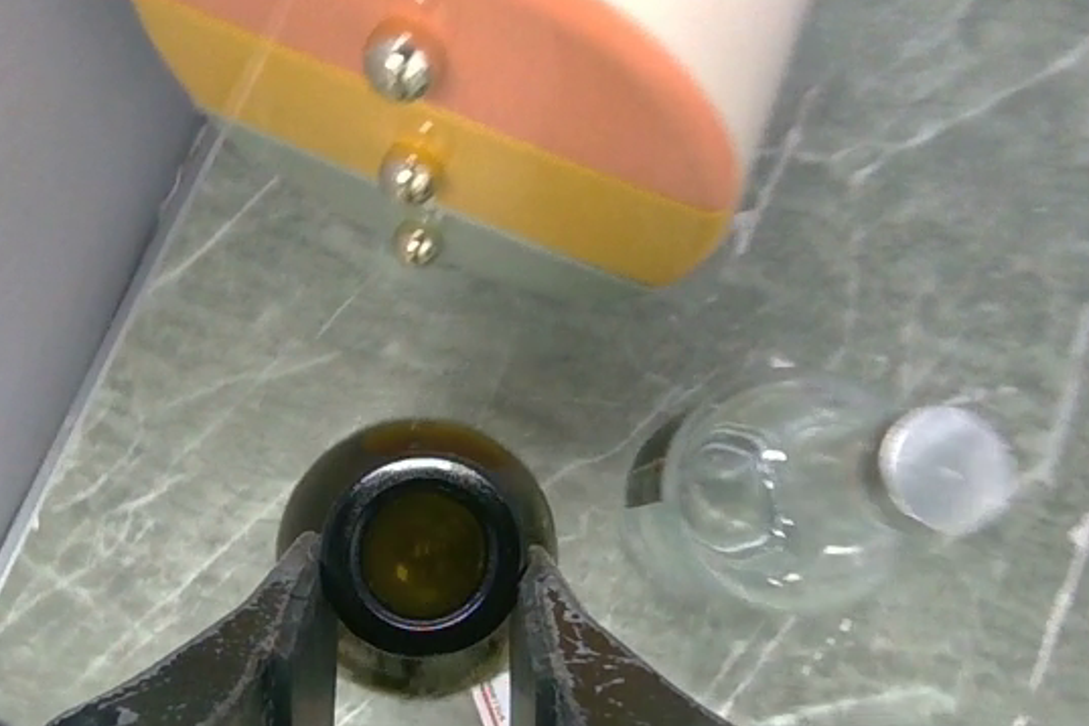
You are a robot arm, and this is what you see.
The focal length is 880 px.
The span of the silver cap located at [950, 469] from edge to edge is 1.4 inches.
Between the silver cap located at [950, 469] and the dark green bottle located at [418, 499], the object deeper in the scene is the silver cap.
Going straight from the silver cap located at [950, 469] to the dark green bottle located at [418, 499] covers 5.9 inches.
